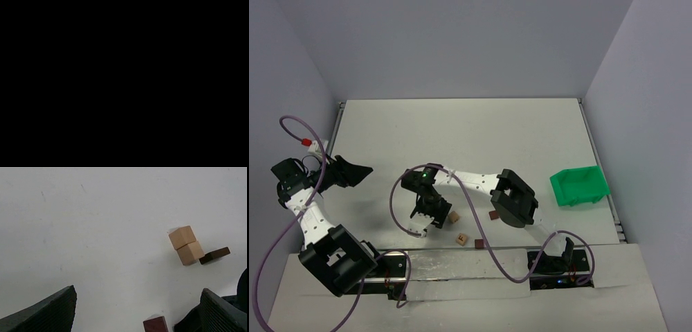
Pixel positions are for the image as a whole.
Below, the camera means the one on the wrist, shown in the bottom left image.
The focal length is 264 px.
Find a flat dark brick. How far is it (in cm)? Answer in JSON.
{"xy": [215, 255], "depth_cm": 47.6}
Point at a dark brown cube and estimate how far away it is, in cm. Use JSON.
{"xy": [155, 328], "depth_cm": 37.7}
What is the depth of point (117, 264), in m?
0.384
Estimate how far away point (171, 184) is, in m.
0.518
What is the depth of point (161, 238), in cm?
45.3
